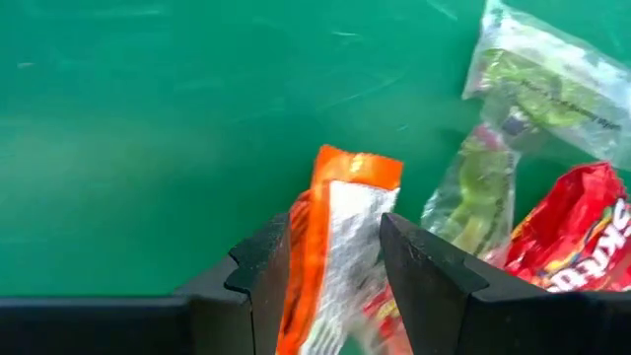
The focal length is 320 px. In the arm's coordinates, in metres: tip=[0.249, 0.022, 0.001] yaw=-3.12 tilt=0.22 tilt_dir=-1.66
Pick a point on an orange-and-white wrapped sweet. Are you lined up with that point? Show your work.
Orange-and-white wrapped sweet: pixel (339, 250)
Going straight down, the gripper lands at: (345, 229)
Error right in the picture ≈ -0.002 m
Error up in the picture ≈ -0.006 m
Picture right, in the arm's axes = (cos(yaw), sin(yaw)) = (cos(-3.12), sin(-3.12)) = (-1.000, -0.022)
Picture up, in the arm's axes = (-sin(yaw), cos(yaw)) = (0.022, -1.000)
Move = error right × picture right + error up × picture up = -0.002 × (-1.000, -0.022) + (-0.006) × (0.022, -1.000) = (0.002, 0.006) m
Target = tip + move = (0.249, 0.022) + (0.002, 0.006) = (0.251, 0.028) m
Length of the move = √(0.002² + 0.006²) = 0.006 m
Lined up (within 0.02 m)? 0.006 < 0.02, so yes
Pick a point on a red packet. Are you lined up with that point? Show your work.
Red packet: pixel (571, 232)
Going straight down, the gripper lands at: (345, 229)
Error right in the picture ≈ 0.080 m
Error up in the picture ≈ -0.002 m
Picture right, in the arm's axes = (cos(yaw), sin(yaw)) = (cos(-3.12), sin(-3.12)) = (-1.000, -0.022)
Picture up, in the arm's axes = (-sin(yaw), cos(yaw)) = (0.022, -1.000)
Move = error right × picture right + error up × picture up = 0.080 × (-1.000, -0.022) + (-0.002) × (0.022, -1.000) = (-0.080, 0.000) m
Target = tip + move = (0.249, 0.022) + (-0.080, 0.000) = (0.169, 0.022) m
Length of the move = √((-0.080)² + 0.000²) = 0.080 m
Lined up (within 0.02 m)? 0.080 ≥ 0.02, so no
